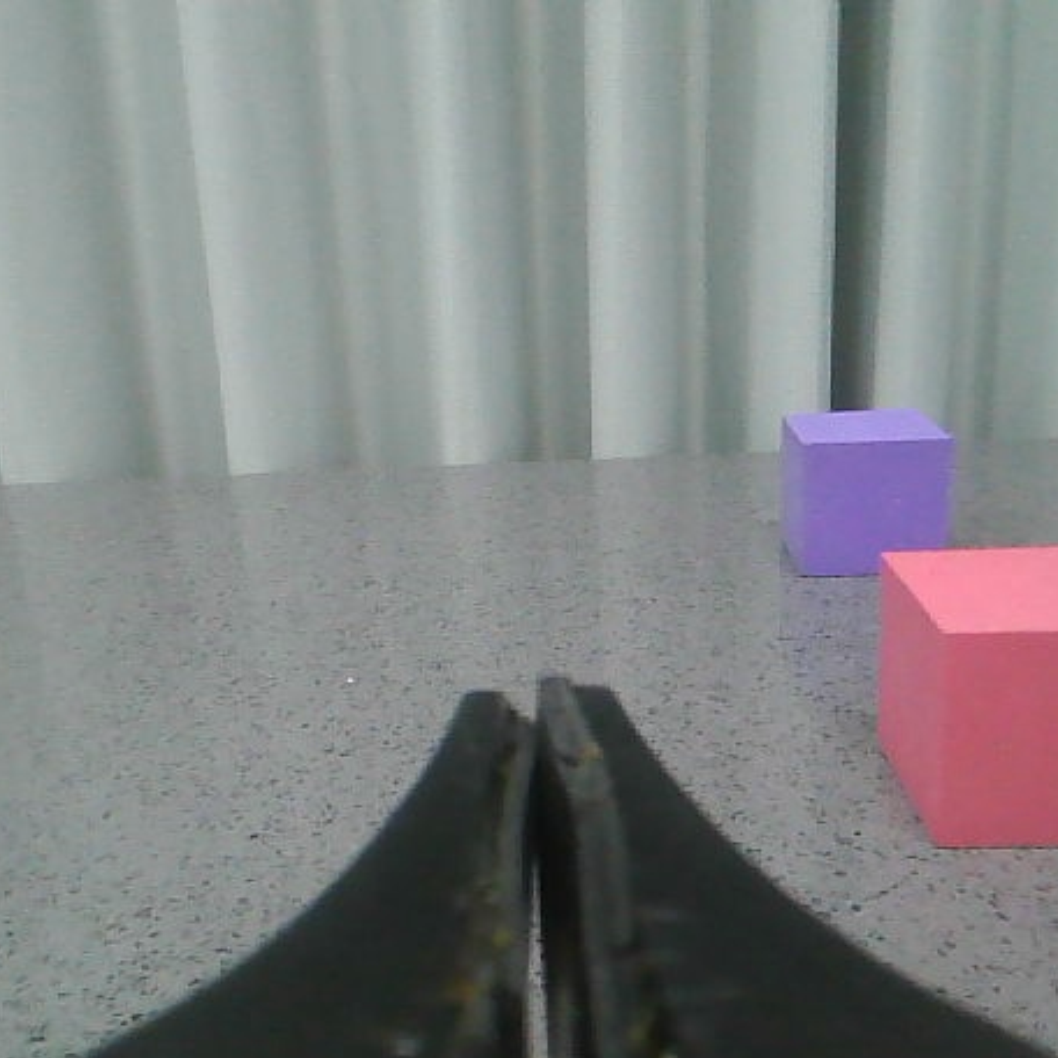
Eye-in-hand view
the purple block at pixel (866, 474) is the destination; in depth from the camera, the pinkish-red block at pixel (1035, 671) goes farther
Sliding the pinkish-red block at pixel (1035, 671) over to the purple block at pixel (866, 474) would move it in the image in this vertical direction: up.
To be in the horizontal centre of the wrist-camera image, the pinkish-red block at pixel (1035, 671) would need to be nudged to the left.
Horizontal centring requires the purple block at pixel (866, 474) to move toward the left.
